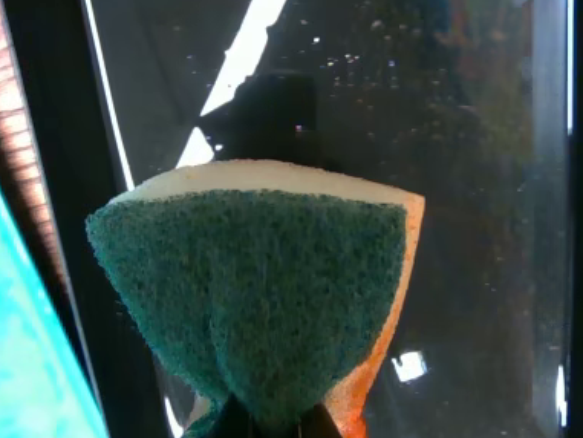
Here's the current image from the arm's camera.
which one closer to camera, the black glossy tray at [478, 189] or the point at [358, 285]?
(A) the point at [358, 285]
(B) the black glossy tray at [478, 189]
(A)

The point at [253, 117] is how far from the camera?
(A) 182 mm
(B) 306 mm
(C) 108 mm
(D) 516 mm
(A)

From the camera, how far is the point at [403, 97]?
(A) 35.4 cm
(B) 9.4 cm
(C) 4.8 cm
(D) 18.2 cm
(D)

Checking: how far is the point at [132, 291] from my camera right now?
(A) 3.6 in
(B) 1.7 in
(A)

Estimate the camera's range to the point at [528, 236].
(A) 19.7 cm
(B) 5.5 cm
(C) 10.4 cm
(A)

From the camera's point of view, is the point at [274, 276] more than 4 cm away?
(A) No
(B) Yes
(B)

